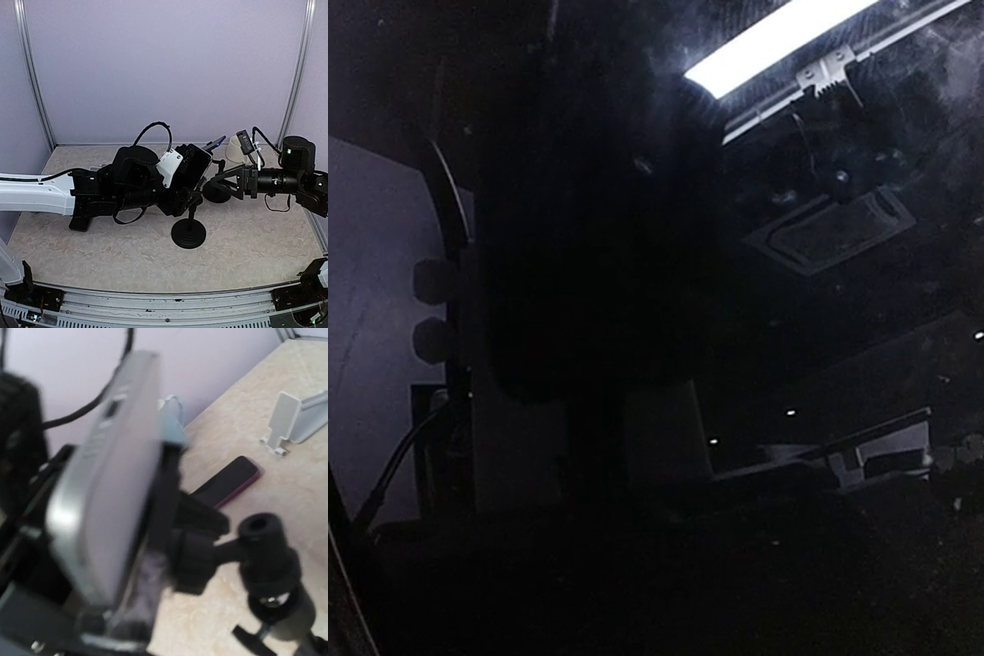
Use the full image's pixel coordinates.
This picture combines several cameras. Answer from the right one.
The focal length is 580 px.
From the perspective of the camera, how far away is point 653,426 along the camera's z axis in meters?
0.049

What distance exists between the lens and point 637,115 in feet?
0.141

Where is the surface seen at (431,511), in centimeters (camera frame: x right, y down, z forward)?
(-2.1, 1.7, 5.0)

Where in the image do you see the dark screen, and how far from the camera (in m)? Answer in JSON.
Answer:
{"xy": [674, 292], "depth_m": 0.047}

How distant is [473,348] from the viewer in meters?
0.046

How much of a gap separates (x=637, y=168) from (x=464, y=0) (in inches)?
0.79

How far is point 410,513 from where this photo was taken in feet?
0.163

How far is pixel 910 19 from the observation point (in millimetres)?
41

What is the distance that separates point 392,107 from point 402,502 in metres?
0.035

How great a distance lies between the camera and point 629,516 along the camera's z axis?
5.1cm

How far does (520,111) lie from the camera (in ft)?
0.138

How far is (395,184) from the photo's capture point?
0.042 m

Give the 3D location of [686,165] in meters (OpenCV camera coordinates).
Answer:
(0.002, -0.013, 0.044)
